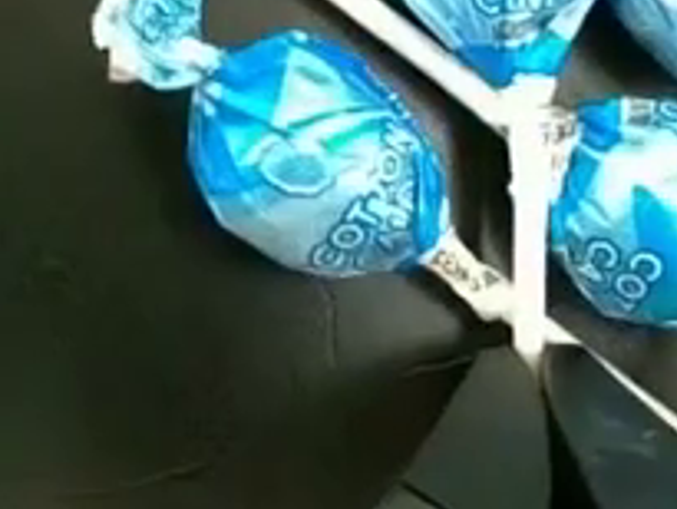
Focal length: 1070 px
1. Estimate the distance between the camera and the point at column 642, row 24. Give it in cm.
That's 10.1 centimetres.
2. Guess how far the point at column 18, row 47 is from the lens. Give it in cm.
I'd say 10.5 centimetres.
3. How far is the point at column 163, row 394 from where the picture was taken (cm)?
It's 11.0 centimetres away.
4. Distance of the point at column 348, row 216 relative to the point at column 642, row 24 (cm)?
My estimate is 3.4 centimetres.
